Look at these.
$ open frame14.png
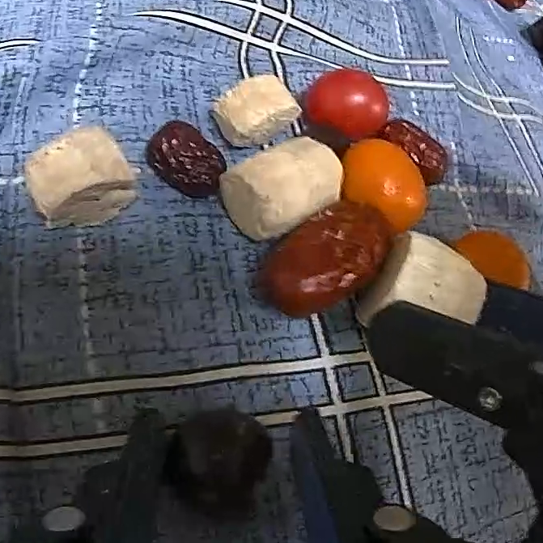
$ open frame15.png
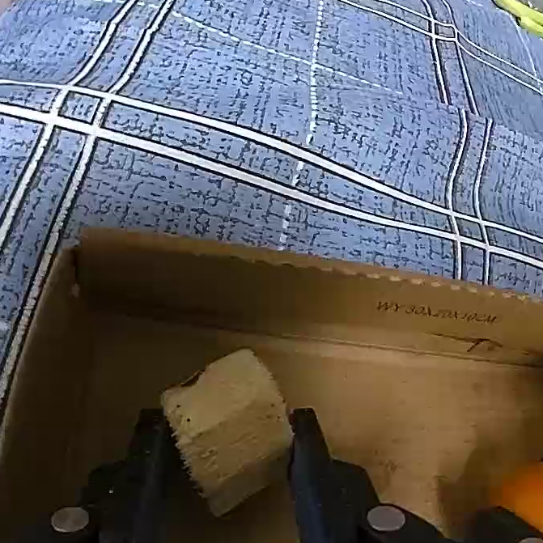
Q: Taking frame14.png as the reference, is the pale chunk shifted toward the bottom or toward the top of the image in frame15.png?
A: toward the bottom
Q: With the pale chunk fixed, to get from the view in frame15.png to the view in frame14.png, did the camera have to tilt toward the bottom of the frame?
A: yes
